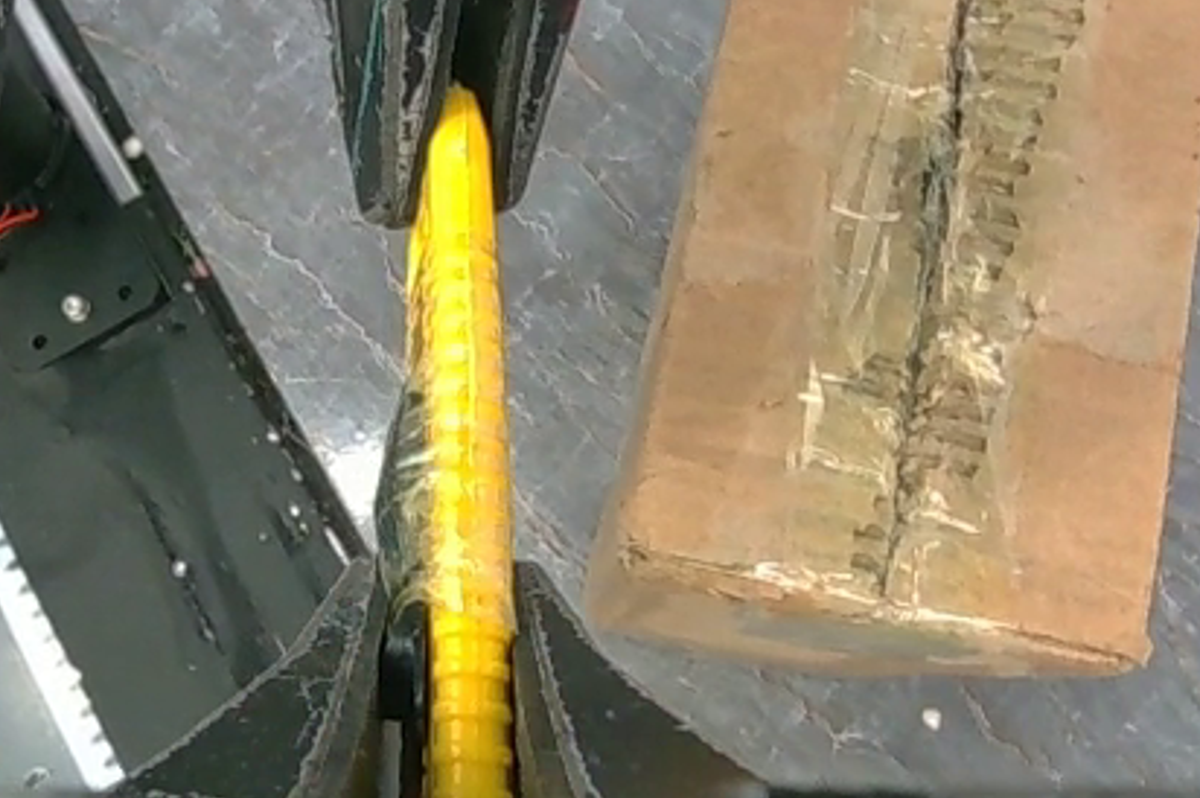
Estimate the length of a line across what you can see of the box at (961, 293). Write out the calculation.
Actual size ≈ 10.5 cm
Edges: (671, 246), (1183, 330)
Size in the image = √((1183 - 671)² + (330 - 246)²) = 519 px
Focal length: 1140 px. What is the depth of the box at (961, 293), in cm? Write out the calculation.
Distance from the camera = focal length · actual size / size in the image = 1140 · 10.5 / 519 = 23.1 cm
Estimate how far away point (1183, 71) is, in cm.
24.3
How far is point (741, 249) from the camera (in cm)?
24.1
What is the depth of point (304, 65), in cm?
50.3
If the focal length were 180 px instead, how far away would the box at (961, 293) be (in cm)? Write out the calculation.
Distance from the camera = focal length · actual size / size in the image = 180 · 10.5 / 519 = 3.6 cm
